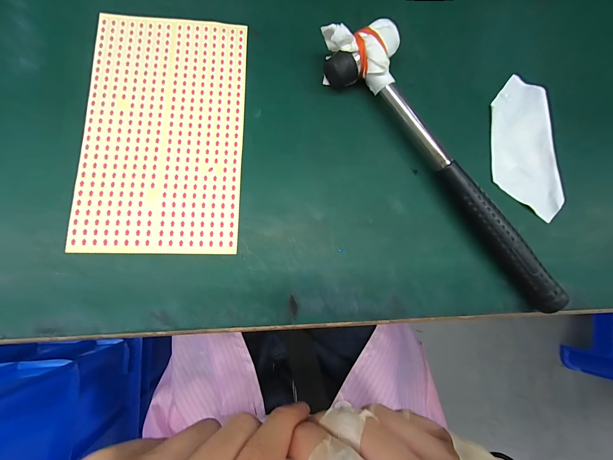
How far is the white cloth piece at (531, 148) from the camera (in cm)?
22.2
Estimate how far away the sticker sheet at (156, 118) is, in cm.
20.1
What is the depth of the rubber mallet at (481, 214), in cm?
20.0
